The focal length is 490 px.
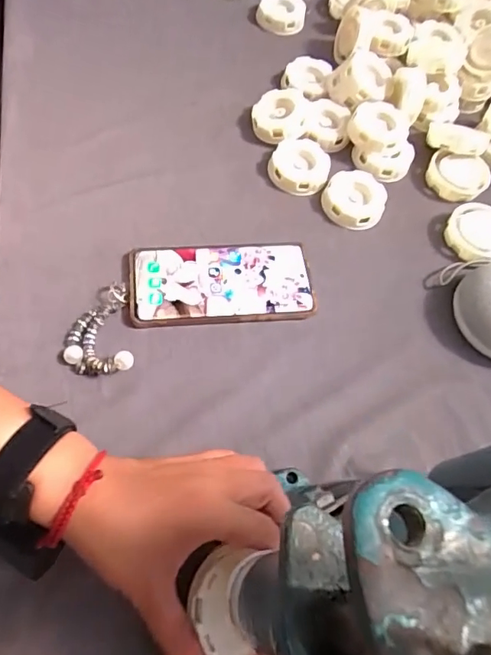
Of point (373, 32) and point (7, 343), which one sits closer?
point (7, 343)

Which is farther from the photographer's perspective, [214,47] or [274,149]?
[214,47]

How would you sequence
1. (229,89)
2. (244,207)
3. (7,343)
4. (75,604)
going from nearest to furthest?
(75,604) < (7,343) < (244,207) < (229,89)

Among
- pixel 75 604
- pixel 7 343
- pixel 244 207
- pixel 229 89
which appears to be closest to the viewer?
pixel 75 604

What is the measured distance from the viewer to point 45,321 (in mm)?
413

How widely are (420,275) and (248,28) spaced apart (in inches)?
15.43

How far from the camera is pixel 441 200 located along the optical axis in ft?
1.762

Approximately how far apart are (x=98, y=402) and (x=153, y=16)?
0.512 m

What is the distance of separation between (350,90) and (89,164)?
0.977 feet

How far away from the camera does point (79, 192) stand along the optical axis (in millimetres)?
466

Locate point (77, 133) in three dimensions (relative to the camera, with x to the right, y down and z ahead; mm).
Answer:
(-182, -211, 509)

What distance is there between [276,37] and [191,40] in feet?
0.359

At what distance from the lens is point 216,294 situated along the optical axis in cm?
43.6

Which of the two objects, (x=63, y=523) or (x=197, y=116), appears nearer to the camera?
(x=63, y=523)

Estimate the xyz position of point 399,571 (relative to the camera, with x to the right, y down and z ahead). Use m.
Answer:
(0.027, 0.043, 0.093)

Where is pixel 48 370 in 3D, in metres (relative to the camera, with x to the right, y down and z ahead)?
(-0.161, 0.035, 0.397)

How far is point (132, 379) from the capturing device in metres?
0.405

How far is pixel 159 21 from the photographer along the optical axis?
23.88 inches

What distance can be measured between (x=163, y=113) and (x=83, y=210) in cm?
16.5

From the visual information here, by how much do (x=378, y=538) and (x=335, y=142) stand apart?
509 millimetres

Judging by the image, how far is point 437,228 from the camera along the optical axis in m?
0.523

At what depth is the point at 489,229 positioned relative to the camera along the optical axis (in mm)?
510

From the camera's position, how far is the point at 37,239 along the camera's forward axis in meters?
0.442
